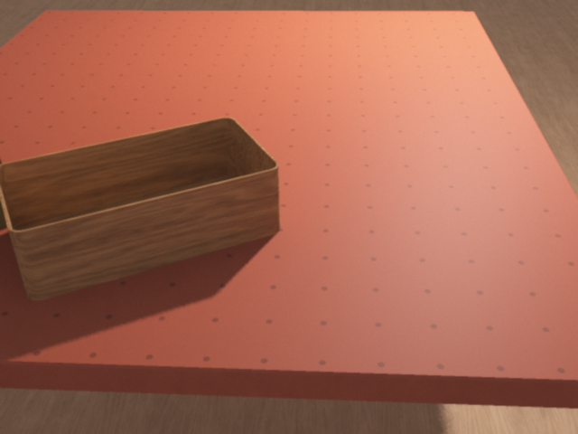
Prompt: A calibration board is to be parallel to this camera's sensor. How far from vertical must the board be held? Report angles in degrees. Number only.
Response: 33

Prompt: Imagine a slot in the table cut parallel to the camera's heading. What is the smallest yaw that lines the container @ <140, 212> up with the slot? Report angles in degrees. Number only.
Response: 65

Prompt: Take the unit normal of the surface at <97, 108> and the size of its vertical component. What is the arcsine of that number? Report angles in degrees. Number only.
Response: 90

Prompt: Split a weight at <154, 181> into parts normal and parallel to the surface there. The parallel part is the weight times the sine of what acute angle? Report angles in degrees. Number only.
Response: 90

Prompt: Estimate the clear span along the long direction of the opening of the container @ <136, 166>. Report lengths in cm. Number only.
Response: 23.5

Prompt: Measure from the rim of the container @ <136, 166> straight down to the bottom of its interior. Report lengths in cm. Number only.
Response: 6.9

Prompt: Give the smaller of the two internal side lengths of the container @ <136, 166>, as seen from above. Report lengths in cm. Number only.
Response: 12.3

